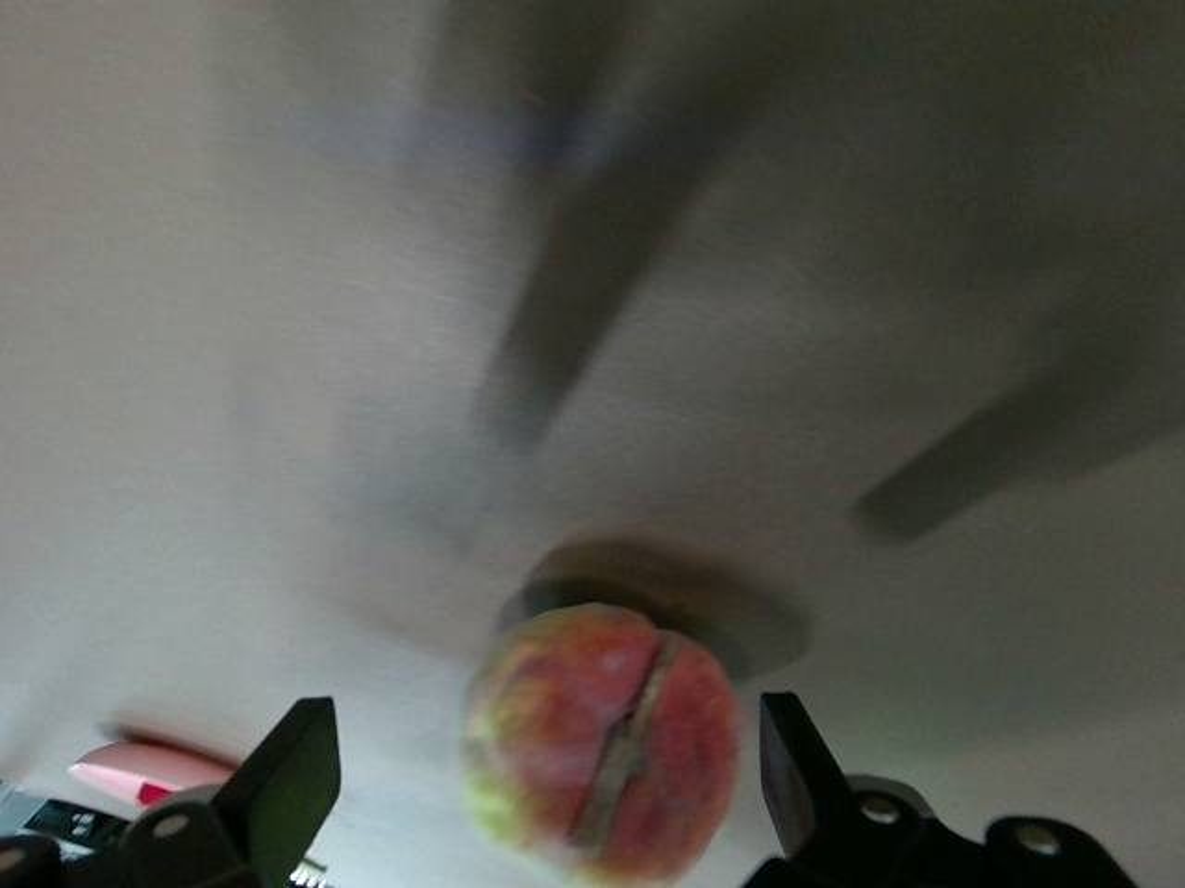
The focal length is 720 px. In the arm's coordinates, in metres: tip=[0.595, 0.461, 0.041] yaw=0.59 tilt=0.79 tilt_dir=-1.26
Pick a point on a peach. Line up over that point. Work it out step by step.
Peach: at (602, 739)
Going straight down, the gripper lands at: (596, 554)
Gap right in the image ≈ 0.012 m
Gap up in the image ≈ -0.016 m
Image right, in the arm's axes = (cos(yaw), sin(yaw)) = (cos(0.59), sin(0.59)) = (0.831, 0.556)
Image up, in the arm's axes = (-sin(yaw), cos(yaw)) = (-0.556, 0.831)
Move = gap right × image right + gap up × image up = 0.012 × (0.831, 0.556) + (-0.016) × (-0.556, 0.831) = (0.019, -0.007) m
New position = tip + move = (0.595, 0.461) + (0.019, -0.007) = (0.614, 0.454) m
Length of the move = √(0.019² + (-0.007)²) = 0.02025 m
Already lined up (within 0.02 m)? 0.02025 ≥ 0.02, so no
